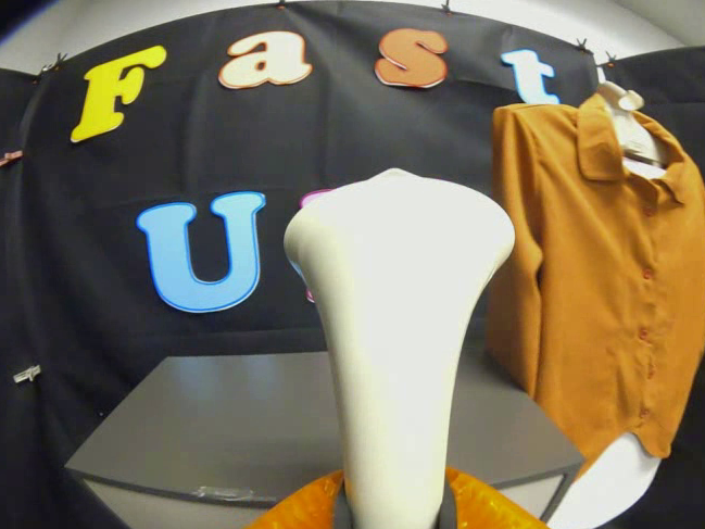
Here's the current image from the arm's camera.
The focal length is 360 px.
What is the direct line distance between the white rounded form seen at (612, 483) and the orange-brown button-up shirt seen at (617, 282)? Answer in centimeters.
The distance is about 40.2cm.
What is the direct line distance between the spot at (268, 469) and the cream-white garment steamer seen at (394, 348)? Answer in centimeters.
The distance is about 26.6cm.
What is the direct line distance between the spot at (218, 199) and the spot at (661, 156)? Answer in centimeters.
The distance is about 89.5cm.
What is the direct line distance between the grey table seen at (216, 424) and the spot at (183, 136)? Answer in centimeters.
The distance is about 77.0cm.
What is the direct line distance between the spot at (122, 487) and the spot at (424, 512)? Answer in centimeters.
The distance is about 32.5cm.
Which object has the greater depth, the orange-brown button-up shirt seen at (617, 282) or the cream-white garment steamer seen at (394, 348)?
The orange-brown button-up shirt is the farther one.
